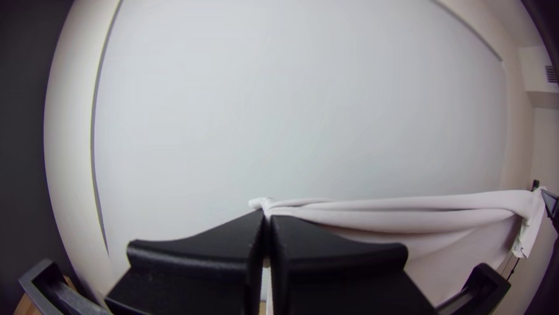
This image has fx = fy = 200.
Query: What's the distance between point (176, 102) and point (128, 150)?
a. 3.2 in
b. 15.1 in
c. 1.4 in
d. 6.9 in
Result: d
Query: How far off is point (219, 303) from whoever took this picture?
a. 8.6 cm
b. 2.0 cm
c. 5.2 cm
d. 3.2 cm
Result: d
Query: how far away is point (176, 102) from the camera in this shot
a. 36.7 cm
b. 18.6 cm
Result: a
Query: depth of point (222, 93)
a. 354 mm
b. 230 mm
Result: a
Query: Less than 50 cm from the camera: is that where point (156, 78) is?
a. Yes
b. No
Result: a
